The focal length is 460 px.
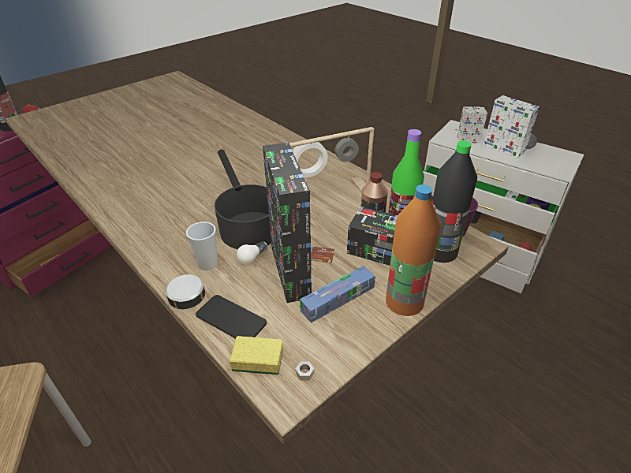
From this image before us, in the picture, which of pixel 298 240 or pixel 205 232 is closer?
pixel 298 240

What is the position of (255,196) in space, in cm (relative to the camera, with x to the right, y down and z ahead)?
(-16.7, -11.2, 129.0)

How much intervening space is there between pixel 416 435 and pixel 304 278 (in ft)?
3.229

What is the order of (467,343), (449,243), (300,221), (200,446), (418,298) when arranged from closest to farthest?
(300,221)
(418,298)
(449,243)
(200,446)
(467,343)

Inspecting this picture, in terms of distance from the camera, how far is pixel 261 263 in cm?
116.3

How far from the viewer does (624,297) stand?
2.183m

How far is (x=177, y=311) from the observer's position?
3.419 feet

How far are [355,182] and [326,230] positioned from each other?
242 mm

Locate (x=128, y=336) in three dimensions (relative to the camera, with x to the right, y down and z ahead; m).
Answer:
(-0.821, 0.439, 2.025)

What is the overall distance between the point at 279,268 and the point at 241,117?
922 millimetres

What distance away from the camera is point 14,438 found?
1.200 m

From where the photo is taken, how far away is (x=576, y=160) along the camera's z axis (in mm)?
2001

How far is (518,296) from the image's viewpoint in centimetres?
219.4

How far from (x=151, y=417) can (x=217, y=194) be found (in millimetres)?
932

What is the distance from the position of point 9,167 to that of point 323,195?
1515 millimetres

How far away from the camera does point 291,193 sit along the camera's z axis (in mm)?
871

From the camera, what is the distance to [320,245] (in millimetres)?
1215

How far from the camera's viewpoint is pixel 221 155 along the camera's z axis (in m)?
1.345

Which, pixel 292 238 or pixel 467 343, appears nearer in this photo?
pixel 292 238

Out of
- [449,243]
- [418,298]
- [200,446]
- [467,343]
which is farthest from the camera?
[467,343]

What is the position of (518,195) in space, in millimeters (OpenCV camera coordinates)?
(954, -191, 2163)

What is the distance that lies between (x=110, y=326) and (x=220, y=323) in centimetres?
129.8
